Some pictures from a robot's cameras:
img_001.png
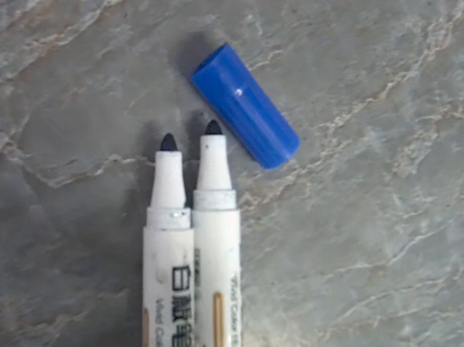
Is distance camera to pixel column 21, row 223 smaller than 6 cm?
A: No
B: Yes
A: No
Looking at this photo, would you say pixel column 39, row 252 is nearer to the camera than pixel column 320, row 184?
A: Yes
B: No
A: Yes
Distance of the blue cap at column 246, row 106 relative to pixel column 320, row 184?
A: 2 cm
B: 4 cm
B: 4 cm
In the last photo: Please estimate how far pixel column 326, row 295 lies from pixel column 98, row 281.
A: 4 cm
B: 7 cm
B: 7 cm
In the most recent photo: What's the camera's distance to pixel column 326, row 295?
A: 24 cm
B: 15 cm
B: 15 cm
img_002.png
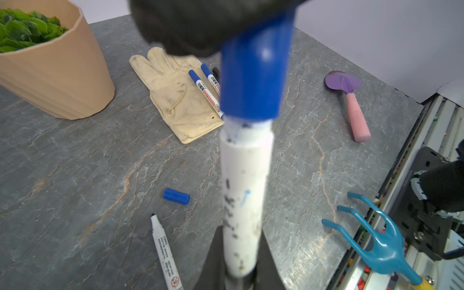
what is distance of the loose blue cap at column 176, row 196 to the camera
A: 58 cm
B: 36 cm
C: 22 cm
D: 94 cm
C: 22 cm
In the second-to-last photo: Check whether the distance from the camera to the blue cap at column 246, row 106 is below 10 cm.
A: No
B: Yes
A: No
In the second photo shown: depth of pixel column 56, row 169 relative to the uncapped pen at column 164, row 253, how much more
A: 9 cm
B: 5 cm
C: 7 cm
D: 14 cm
B: 5 cm
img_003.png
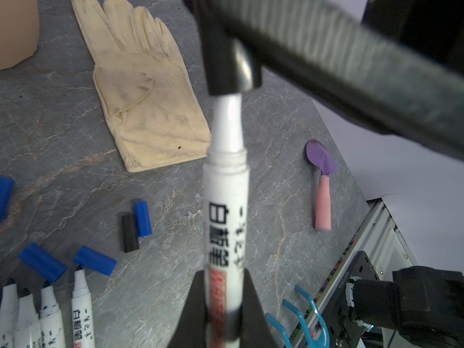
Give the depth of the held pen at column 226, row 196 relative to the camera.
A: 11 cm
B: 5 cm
B: 5 cm
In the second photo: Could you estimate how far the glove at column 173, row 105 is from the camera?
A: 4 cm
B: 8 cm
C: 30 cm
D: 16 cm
C: 30 cm
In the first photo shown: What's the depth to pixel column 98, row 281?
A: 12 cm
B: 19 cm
A: 12 cm
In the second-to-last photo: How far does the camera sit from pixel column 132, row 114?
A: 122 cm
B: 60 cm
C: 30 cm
C: 30 cm
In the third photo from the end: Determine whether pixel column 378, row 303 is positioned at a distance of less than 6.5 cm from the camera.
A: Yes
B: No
B: No
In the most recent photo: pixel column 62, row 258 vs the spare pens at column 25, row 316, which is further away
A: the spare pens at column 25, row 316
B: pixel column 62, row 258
B: pixel column 62, row 258
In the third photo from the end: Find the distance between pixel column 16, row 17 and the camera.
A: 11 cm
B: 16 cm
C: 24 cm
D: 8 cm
A: 11 cm
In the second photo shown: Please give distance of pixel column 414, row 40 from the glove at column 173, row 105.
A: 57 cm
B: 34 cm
A: 57 cm
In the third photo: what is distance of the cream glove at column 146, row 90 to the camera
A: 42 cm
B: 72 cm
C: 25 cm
C: 25 cm
